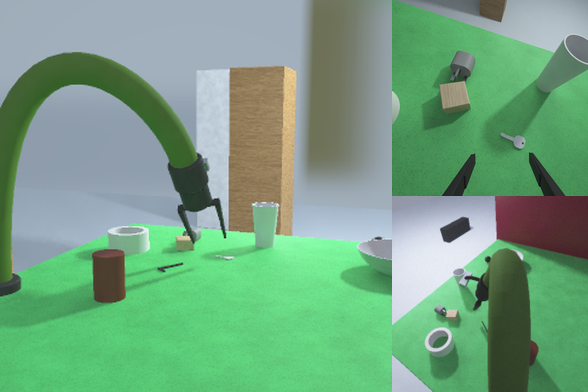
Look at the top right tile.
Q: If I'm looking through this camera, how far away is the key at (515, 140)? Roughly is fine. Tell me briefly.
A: Seen from the camera, the key at (515, 140) lies at a depth of 19cm.
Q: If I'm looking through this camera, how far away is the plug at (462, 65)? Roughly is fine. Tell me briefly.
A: Seen from the camera, the plug at (462, 65) lies at a depth of 21cm.
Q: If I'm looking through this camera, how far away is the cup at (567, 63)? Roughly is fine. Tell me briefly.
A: Seen from the camera, the cup at (567, 63) lies at a depth of 16cm.
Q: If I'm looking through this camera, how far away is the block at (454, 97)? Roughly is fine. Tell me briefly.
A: Seen from the camera, the block at (454, 97) lies at a depth of 19cm.
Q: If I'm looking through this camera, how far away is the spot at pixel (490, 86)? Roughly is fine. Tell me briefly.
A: Seen from the camera, the spot at pixel (490, 86) lies at a depth of 23cm.
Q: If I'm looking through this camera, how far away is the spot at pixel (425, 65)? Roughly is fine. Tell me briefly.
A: Seen from the camera, the spot at pixel (425, 65) lies at a depth of 24cm.
